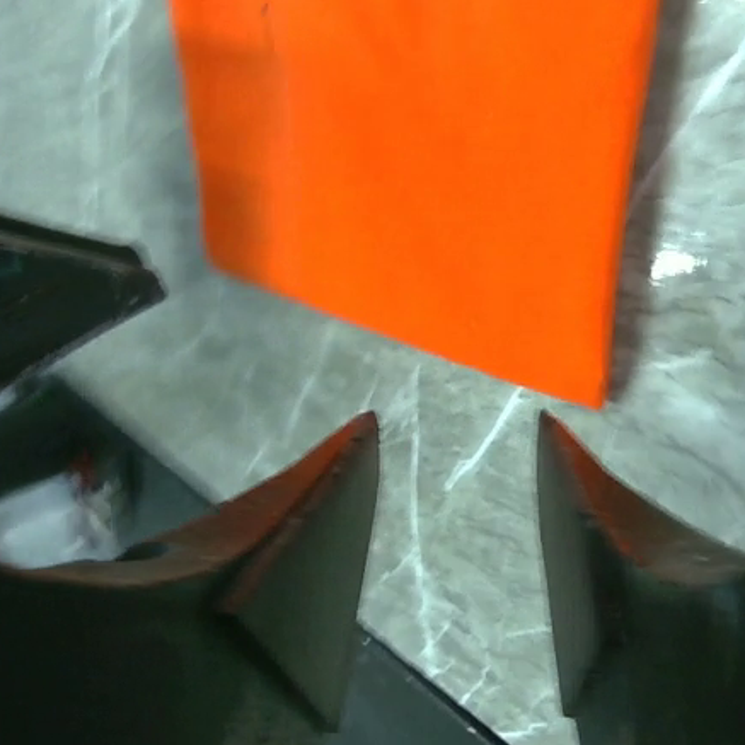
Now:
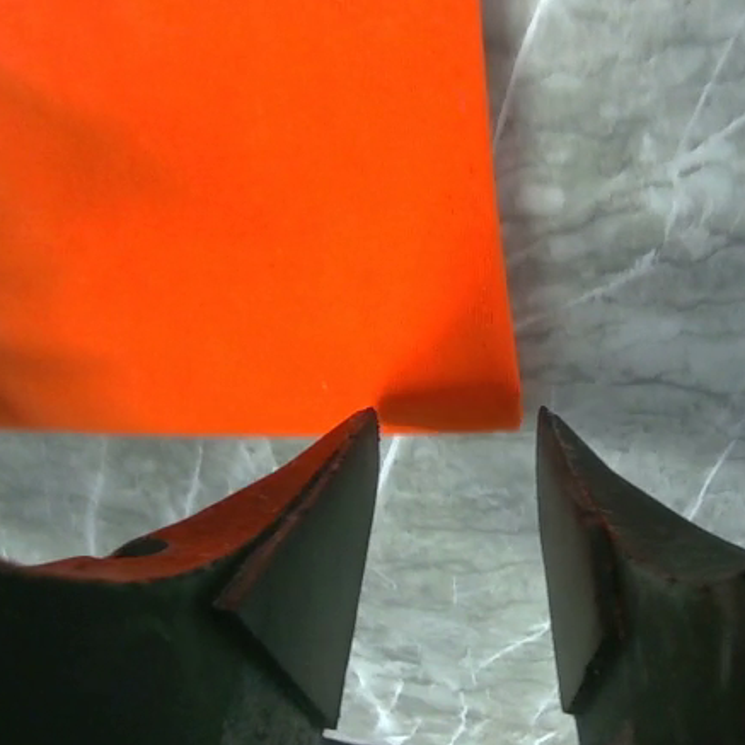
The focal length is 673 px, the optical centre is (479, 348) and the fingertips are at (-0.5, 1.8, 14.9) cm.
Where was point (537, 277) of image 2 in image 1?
[622, 339]
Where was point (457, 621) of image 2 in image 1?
[500, 589]
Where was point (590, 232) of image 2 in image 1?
[666, 319]
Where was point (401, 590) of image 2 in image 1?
[468, 545]
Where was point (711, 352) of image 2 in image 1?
[737, 444]
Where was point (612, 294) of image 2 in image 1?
[672, 372]
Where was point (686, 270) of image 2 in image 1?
[730, 372]
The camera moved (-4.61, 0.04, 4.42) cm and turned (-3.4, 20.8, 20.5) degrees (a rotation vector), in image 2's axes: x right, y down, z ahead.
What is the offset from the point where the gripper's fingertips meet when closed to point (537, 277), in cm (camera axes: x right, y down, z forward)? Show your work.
Same point in image 1: (622, 339)
Lens distortion: small
Without the rotation = (622, 339) rotated by (3.4, -20.8, -20.5) degrees = (361, 294)
Shift in x = 361 - 537 = -176 px
Pixels from centre = 361 - 479 = -118 px
Depth = (focal length * move right - pixels from centre * move ahead) / shift = (673 * (-4.61) - (-118) * 4.42) / (-176) = (-3102.53 - (-521.56)) / (-176) = -2580.97 / (-176) = 14.7 cm
Right of the camera = (x - centre x) * depth / focal length = (537 - 479) * 14.7 / 673 = 1.3 cm
Down from the camera = (y - centre y) * depth / focal length = (277 - 348) * 14.7 / 673 = -1.6 cm
From the fingertips = (right, down, depth) - fingertips = (1.3, -1.6, 14.7) - (-0.5, 1.8, 14.9) = (1.8, -3.4, -0.2) cm
Is that point where the fingertips would close? no
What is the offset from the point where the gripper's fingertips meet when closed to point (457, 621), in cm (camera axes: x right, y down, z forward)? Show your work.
Same point in image 1: (500, 589)
Lens distortion: small
Without the rotation = (500, 589) rotated by (3.4, -20.8, -20.5) degrees = (335, 573)
Shift in x = 335 - 457 = -122 px
Pixels from centre = 335 - 479 = -144 px
Depth = (focal length * move right - pixels from centre * move ahead) / shift = (673 * (-4.61) - (-144) * 4.42) / (-122) = (-3102.53 - (-636.48)) / (-122) = -2466.05 / (-122) = 20.2 cm
Right of the camera = (x - centre x) * depth / focal length = (457 - 479) * 20.2 / 673 = -0.7 cm
Down from the camera = (y - centre y) * depth / focal length = (621 - 348) * 20.2 / 673 = 8.2 cm
From the fingertips = (right, down, depth) - fingertips = (-0.7, 8.2, 20.2) - (-0.5, 1.8, 14.9) = (-0.2, 6.4, 5.3) cm
Is that point where the fingertips would close? no
